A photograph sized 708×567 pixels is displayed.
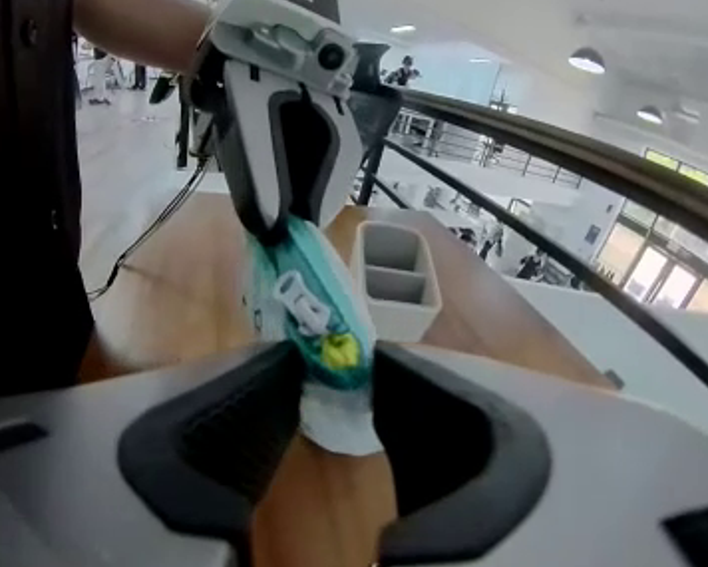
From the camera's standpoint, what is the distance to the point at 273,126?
0.461 ft

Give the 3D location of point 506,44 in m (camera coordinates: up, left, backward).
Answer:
(3.817, -2.728, -3.714)

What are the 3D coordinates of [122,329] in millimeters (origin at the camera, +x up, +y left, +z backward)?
(-59, 226, -261)

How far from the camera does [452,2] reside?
310.4cm

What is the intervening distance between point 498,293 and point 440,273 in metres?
0.11

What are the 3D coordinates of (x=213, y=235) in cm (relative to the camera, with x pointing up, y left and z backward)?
(6.5, 21.4, -42.8)

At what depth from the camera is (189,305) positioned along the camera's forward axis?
1.037 ft

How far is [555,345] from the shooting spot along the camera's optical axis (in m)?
0.42

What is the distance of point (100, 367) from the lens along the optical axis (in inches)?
8.84

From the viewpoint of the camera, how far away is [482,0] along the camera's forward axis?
307.9 centimetres

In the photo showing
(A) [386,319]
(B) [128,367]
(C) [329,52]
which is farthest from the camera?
(A) [386,319]

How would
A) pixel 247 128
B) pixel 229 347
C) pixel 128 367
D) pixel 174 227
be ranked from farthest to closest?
pixel 174 227, pixel 229 347, pixel 128 367, pixel 247 128

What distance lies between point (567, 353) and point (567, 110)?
7025 millimetres

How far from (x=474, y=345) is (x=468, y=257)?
0.818 feet

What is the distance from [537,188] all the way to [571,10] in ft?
11.92

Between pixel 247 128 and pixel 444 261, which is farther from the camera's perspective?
pixel 444 261

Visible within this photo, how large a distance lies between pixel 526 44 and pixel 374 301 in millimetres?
6039

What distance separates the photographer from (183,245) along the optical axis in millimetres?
388

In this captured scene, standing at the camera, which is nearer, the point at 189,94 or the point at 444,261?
the point at 189,94

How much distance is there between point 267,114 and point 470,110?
2.554 feet

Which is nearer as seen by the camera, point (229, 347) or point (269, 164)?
point (269, 164)

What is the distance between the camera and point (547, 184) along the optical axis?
5805mm

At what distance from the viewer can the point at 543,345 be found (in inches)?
16.44
